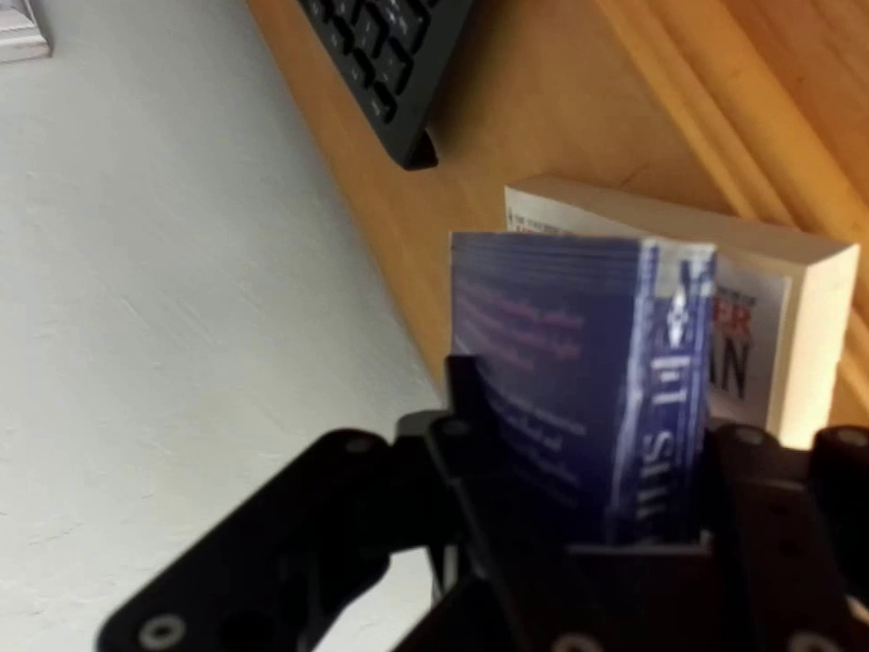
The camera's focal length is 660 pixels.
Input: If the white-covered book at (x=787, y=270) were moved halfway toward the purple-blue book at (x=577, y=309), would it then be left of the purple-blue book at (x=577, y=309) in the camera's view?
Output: no
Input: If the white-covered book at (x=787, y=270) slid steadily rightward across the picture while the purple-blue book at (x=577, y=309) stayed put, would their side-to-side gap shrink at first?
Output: no
